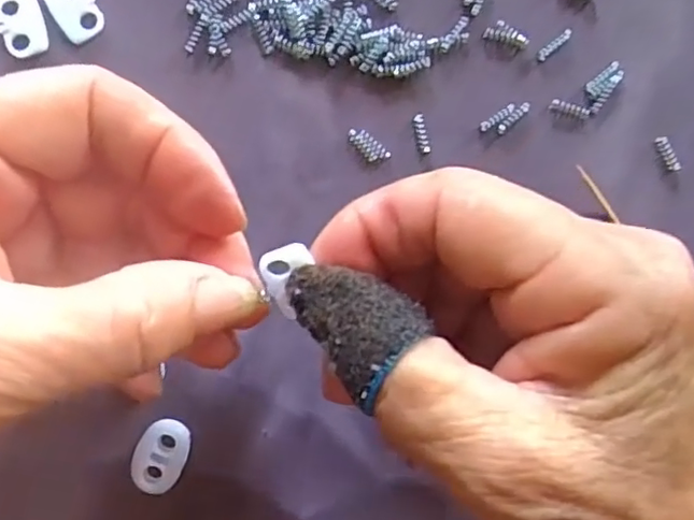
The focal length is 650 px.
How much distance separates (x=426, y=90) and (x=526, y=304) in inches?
3.73

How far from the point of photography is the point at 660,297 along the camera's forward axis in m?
0.118

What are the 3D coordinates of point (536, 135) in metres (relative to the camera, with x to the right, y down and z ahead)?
(0.058, -0.038, 0.203)

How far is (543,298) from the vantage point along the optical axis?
4.89 inches

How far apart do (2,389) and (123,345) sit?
0.022 metres

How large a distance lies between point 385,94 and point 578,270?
9.7cm

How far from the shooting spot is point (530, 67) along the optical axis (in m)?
0.203

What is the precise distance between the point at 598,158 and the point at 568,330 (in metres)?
0.098

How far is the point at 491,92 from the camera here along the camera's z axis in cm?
20.1

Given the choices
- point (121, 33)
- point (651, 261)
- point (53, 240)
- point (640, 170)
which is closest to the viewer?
point (651, 261)

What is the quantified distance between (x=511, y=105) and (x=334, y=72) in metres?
0.055

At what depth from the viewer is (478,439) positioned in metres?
0.121

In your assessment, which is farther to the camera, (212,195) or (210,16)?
(210,16)

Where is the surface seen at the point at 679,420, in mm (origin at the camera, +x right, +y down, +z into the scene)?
(60, 29, 121)

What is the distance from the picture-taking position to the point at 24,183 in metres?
0.133

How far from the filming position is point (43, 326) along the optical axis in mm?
117

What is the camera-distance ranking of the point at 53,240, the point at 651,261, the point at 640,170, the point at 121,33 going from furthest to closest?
the point at 640,170
the point at 121,33
the point at 53,240
the point at 651,261

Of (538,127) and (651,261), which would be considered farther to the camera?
(538,127)

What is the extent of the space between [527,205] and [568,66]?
0.303 feet

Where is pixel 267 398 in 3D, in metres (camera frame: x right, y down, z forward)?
(-0.025, 0.043, 0.202)

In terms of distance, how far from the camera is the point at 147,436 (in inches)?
7.56

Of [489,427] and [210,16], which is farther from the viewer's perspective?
[210,16]

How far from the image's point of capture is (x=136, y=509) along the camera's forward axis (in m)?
0.192
